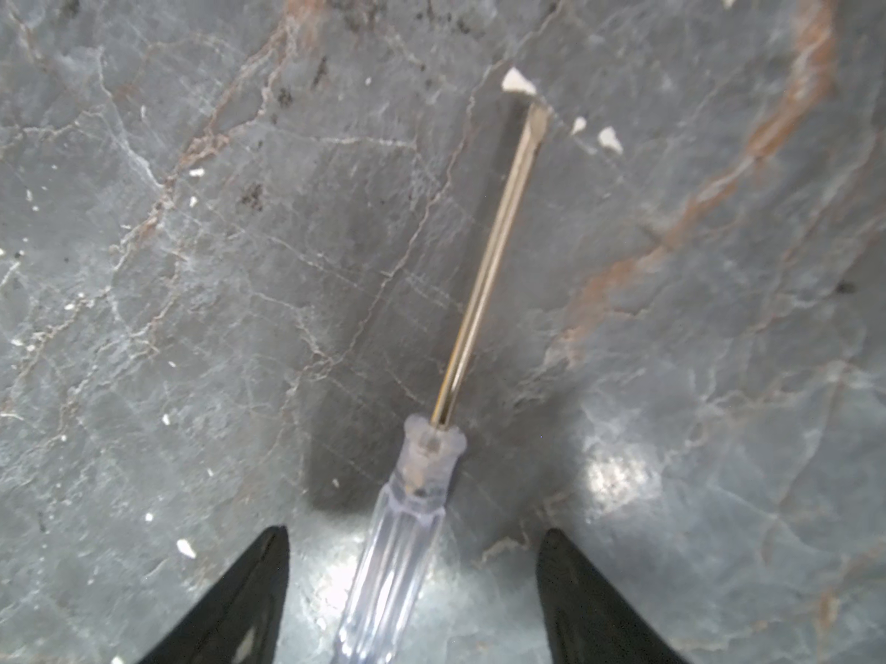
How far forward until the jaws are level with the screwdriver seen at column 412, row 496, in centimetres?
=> Approximately 0.6 centimetres.
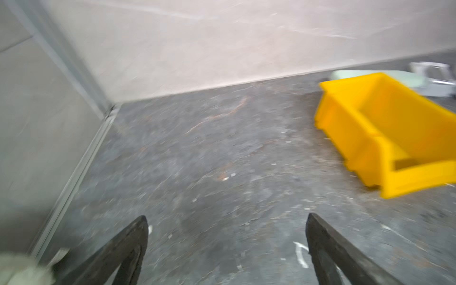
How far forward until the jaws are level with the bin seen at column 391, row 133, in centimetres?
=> Approximately 19.9 centimetres.
